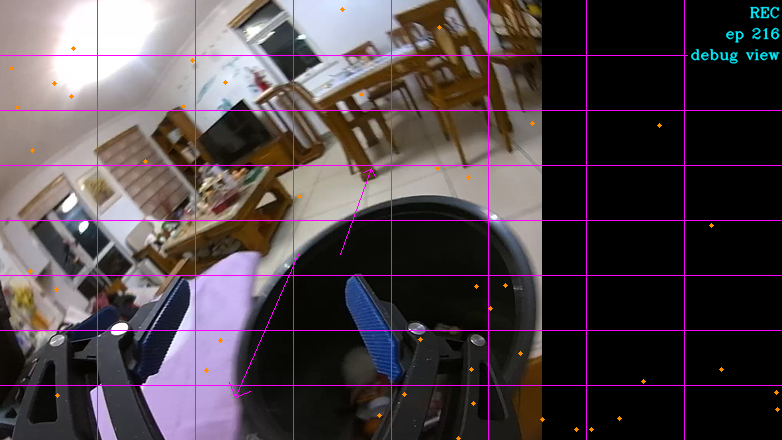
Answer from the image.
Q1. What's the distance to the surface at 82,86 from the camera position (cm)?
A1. 213 cm

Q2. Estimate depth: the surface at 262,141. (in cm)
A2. 360 cm

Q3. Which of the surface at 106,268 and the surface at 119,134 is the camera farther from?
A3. The surface at 119,134

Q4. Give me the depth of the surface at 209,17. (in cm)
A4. 279 cm

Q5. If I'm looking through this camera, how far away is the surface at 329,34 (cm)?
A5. 253 cm

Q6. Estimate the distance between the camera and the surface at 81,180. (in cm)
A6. 318 cm

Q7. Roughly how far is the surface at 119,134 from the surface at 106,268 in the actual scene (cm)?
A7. 261 cm

